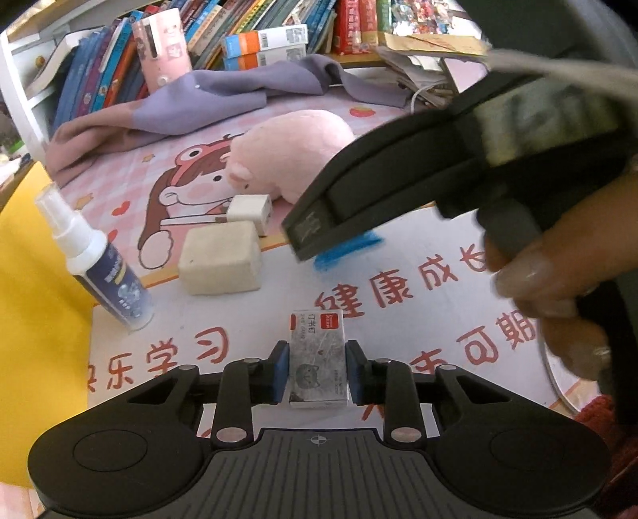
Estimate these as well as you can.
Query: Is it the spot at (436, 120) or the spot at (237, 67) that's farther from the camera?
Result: the spot at (237, 67)
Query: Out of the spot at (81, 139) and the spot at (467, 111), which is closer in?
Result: the spot at (467, 111)
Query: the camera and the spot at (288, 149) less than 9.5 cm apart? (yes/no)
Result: no
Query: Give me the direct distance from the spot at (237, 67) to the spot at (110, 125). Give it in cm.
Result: 23.1 cm
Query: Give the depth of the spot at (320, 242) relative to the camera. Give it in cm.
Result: 9.9 cm
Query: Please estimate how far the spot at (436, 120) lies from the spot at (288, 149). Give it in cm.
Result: 15.5 cm
